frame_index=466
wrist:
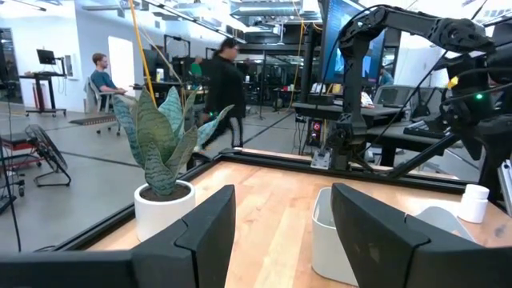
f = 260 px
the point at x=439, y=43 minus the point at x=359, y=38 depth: -0.5 ft
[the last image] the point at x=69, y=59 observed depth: 15.4 ft
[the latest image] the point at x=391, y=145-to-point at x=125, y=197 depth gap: 3.2 ft
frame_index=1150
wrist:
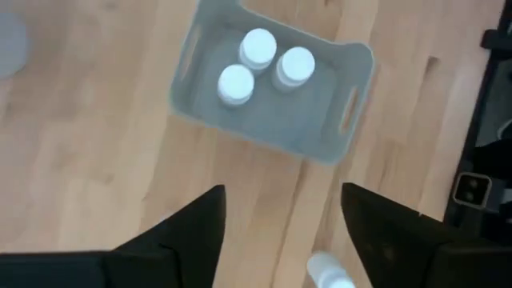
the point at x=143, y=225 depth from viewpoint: 1.1 ft
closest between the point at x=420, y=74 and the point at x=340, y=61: the point at x=340, y=61
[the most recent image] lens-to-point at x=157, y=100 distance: 1.1 ft
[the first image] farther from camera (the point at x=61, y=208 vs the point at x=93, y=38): the point at x=93, y=38
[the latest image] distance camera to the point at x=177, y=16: 1.1 ft
